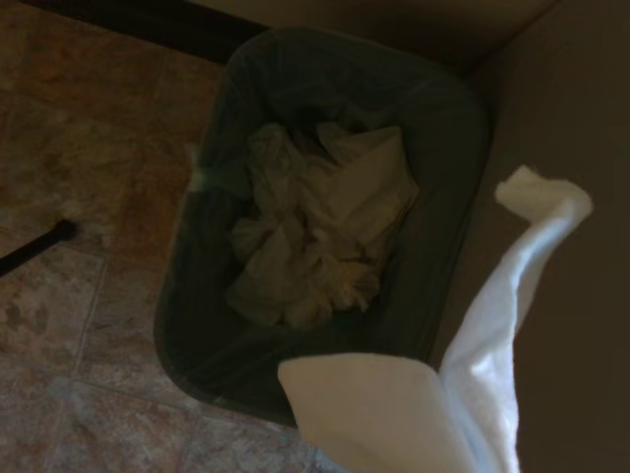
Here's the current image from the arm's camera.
> Depth reading at the spot at (41, 163)?
91.4 cm
> Locate a tiled floor and estimate the distance from the camera (cm).
(60, 148), 91.3 cm
> At which pixel can you see the bin, and how far away, in cm?
(206, 336), 62.3 cm
